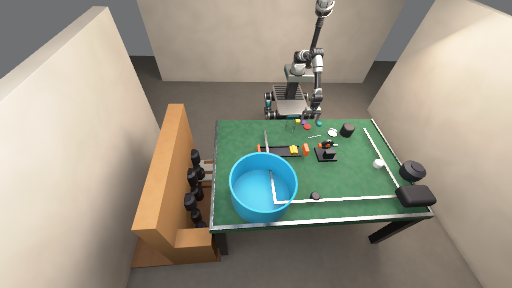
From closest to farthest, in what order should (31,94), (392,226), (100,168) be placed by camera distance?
1. (31,94)
2. (100,168)
3. (392,226)

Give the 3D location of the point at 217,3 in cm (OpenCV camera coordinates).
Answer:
(-50.3, -183.7, 266.2)

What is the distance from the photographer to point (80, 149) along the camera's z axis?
118.5cm

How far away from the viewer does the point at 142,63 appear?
12.345 ft

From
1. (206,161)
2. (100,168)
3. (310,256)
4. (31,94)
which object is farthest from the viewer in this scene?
(206,161)

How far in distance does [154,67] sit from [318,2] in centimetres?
307.7

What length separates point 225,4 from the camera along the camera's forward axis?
8.787 feet

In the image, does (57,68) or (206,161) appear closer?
(57,68)

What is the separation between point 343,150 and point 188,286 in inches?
67.89

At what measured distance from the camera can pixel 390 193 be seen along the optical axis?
1529 millimetres

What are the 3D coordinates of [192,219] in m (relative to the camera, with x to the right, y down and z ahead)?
(-0.582, 0.692, 1.866)

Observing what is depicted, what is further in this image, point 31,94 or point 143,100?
point 143,100

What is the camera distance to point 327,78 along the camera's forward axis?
145.02 inches

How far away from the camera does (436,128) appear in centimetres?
218.6

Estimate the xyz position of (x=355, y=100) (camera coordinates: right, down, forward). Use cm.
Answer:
(169.0, -73.9, 345.9)

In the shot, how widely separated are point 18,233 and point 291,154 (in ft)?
5.092

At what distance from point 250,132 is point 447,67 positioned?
2.108 metres

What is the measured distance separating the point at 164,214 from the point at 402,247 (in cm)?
219.0

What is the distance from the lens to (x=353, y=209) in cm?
142.7

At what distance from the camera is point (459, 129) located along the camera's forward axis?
6.438 feet

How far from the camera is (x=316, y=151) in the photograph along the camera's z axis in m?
1.708

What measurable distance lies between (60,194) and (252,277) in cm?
148.4

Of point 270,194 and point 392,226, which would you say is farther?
point 392,226
